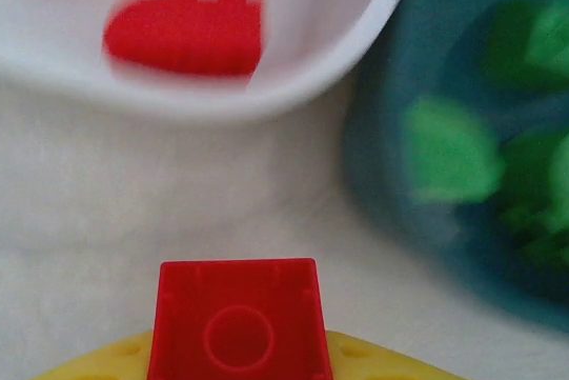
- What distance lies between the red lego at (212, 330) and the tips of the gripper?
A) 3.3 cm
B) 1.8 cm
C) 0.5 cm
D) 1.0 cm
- A)
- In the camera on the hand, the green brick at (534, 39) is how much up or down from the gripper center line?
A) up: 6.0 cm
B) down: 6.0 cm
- A)
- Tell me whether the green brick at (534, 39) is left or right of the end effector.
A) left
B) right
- B)
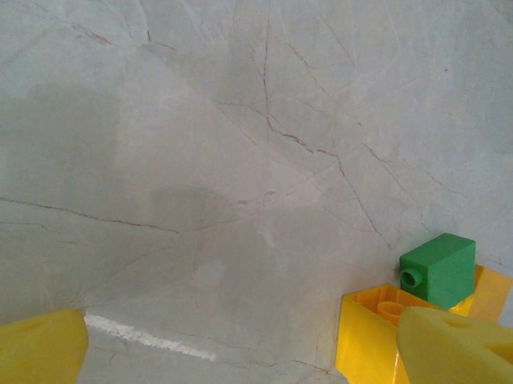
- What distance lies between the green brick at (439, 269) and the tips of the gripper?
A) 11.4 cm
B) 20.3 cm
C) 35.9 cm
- A)
